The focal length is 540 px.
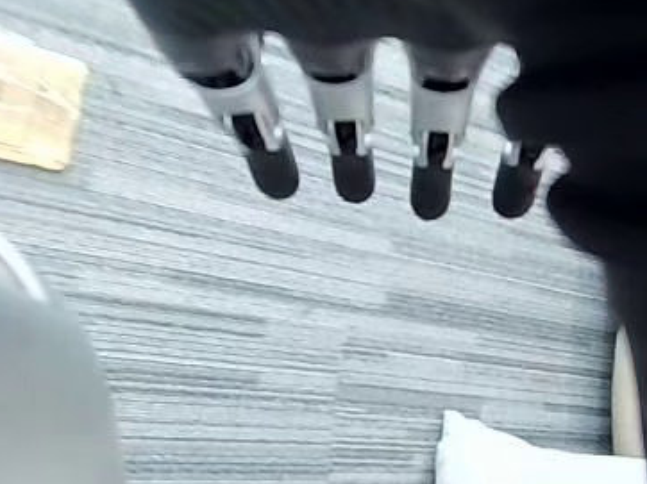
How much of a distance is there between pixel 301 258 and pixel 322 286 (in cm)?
3.9

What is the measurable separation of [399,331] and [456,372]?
0.309 ft

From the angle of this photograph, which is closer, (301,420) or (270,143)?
(270,143)

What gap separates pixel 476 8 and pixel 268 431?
0.552m

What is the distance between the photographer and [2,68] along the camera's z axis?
1.829 ft

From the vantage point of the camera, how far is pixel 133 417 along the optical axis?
0.530 metres

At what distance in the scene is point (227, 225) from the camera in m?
0.591

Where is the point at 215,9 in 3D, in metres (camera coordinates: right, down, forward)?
(-0.016, -0.035, 0.092)

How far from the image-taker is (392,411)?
0.608m

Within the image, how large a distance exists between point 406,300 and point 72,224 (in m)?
0.344

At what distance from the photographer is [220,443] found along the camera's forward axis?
0.546 meters

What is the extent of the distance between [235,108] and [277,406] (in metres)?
0.474

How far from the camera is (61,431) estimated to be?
0.142 m

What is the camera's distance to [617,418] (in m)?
0.668

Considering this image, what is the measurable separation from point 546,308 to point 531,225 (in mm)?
116

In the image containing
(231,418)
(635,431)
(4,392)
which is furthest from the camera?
(635,431)

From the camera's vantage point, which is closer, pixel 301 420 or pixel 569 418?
pixel 301 420

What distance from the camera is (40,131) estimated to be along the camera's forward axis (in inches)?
21.89

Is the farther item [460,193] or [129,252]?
[460,193]

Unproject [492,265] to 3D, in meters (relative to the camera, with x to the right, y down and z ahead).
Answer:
(0.220, 0.029, 0.685)

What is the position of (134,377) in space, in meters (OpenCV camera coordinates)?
(-0.174, 0.129, 0.537)

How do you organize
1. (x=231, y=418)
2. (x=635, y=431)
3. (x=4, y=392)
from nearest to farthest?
(x=4, y=392), (x=231, y=418), (x=635, y=431)

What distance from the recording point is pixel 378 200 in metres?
0.649
